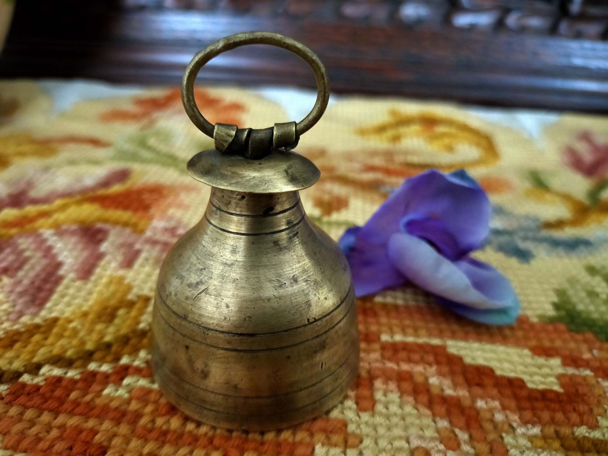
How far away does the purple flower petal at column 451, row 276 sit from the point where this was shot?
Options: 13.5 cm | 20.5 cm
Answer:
20.5 cm
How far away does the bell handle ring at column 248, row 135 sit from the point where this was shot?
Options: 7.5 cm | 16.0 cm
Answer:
16.0 cm
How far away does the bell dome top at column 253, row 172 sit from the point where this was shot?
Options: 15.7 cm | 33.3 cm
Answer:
15.7 cm
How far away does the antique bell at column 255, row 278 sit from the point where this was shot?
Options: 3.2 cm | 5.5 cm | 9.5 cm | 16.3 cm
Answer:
16.3 cm
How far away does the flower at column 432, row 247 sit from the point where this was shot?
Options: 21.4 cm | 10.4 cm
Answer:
21.4 cm
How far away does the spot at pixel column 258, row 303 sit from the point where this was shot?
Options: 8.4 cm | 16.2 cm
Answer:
16.2 cm
